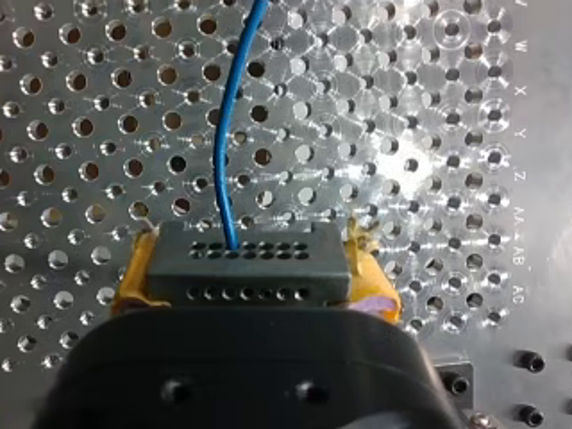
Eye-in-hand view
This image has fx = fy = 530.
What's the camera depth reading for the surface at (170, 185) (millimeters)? 245 millimetres
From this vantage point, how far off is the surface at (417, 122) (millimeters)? 256 millimetres
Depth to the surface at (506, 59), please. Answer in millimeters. 256 millimetres
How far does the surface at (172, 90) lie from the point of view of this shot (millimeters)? 239 millimetres
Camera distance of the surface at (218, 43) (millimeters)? 238 millimetres
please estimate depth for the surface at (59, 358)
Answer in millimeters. 252 millimetres
